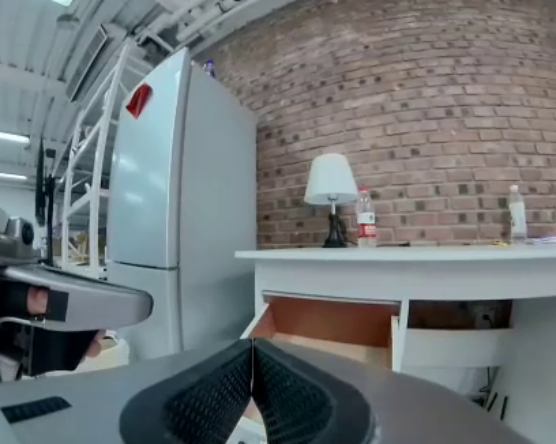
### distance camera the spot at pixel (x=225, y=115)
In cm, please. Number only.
84.9

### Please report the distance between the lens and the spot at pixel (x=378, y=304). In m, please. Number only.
0.359

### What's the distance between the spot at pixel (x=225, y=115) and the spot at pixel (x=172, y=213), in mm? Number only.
538

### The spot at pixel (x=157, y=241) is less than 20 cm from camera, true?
No.

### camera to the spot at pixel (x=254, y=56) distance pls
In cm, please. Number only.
123.0

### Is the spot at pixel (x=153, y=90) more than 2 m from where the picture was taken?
No.

